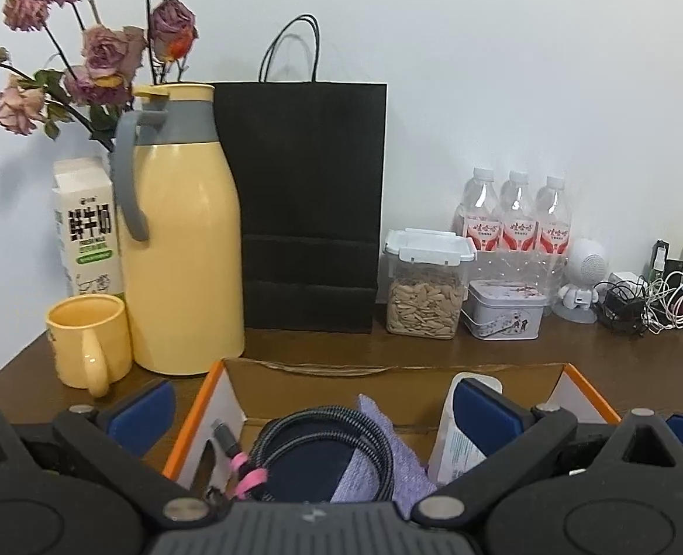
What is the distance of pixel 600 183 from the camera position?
0.641 metres

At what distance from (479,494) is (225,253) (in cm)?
41.5

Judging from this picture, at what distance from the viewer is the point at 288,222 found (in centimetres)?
54.8

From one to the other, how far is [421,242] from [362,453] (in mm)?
368

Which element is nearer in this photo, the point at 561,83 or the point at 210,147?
the point at 210,147

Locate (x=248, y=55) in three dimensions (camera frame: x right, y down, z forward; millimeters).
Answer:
(-132, -325, 572)

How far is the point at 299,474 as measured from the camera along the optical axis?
0.235 m

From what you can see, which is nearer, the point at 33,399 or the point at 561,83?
the point at 33,399

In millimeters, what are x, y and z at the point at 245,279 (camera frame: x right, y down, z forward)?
(-126, 2, 568)

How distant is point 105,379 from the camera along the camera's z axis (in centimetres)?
36.6

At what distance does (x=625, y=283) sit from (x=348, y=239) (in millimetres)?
483

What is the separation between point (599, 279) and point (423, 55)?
45.0 centimetres

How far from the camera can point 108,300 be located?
17.69 inches

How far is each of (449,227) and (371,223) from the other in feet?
0.590

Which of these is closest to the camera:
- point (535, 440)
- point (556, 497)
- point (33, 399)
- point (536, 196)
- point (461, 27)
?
point (556, 497)

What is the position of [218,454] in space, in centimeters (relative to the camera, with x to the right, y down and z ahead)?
(-9.2, 13.6, 30.6)

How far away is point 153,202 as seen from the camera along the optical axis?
0.387 meters

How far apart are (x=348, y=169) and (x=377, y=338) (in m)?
0.220

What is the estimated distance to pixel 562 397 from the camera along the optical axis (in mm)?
362

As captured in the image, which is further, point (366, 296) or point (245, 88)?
point (366, 296)

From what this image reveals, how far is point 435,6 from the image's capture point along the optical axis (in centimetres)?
55.2

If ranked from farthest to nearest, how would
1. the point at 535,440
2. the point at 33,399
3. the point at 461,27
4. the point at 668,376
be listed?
the point at 461,27 > the point at 668,376 > the point at 33,399 > the point at 535,440

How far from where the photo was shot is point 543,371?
37.1 centimetres
